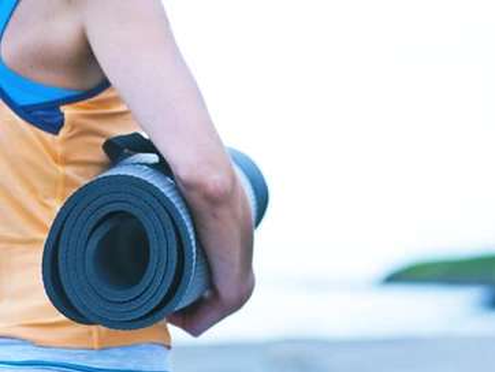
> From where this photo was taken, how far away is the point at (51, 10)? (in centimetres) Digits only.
123.9
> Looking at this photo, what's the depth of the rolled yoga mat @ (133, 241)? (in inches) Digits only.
53.5
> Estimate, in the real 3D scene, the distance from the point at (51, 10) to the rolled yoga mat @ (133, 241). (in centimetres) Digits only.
24.0
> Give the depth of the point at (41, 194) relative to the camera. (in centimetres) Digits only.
128.2
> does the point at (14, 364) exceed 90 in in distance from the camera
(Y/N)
N.
